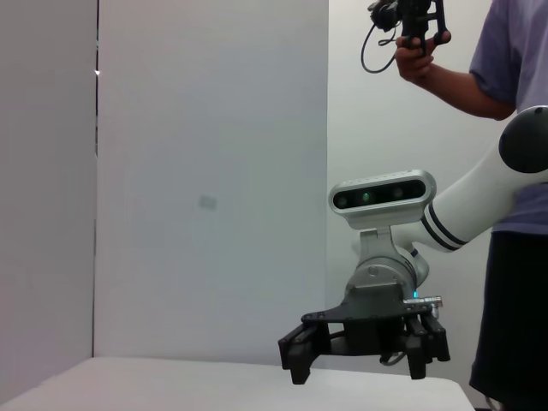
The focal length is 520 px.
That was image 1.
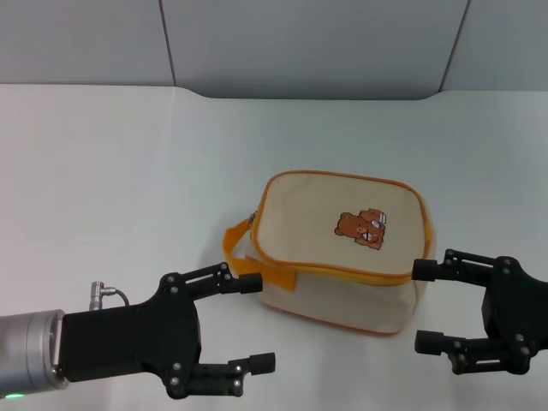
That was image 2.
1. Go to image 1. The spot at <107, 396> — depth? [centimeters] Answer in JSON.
{"value_cm": 72.4}
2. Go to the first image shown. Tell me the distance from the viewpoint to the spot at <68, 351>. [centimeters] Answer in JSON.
{"value_cm": 84.6}
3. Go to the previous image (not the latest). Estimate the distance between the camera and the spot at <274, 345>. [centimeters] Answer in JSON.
{"value_cm": 89.1}
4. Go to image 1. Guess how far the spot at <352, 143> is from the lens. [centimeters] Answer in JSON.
{"value_cm": 190.3}
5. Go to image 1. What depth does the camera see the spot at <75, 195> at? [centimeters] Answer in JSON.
{"value_cm": 85.8}
